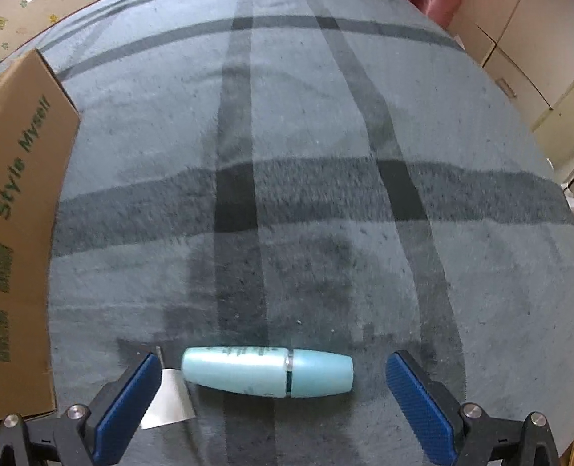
**When you look at this photo, can you tell me which of the two, the small white plug at (x=167, y=397) or pixel (x=172, y=122), is positioned farther away from the camera that took it?
A) the small white plug at (x=167, y=397)
B) pixel (x=172, y=122)**
B

**How far is pixel (x=115, y=291) from where the picture was taken?
A) 1.9 centimeters
B) 3.8 centimeters
C) 7.5 centimeters
D) 14.9 centimeters**
D

**Less than 23 centimeters between the lens and the pale blue tube at (x=267, y=371)?
A) No
B) Yes**
B

**what is distance between the pale blue tube at (x=267, y=371) and pixel (x=172, y=122)
A) 4.3 centimeters
B) 20.6 centimeters
C) 9.4 centimeters**
B

**what is distance of pixel (x=86, y=191) to the camera
A) 18.1 centimeters
B) 3.9 centimeters
C) 8.4 centimeters
D) 39.1 centimeters**
A

